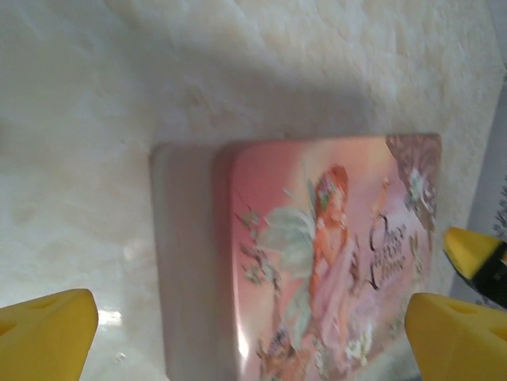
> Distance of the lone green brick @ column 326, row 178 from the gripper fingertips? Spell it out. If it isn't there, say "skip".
skip
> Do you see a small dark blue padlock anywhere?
No
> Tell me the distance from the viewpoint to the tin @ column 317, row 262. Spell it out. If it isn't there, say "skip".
One hundred seventy-six millimetres
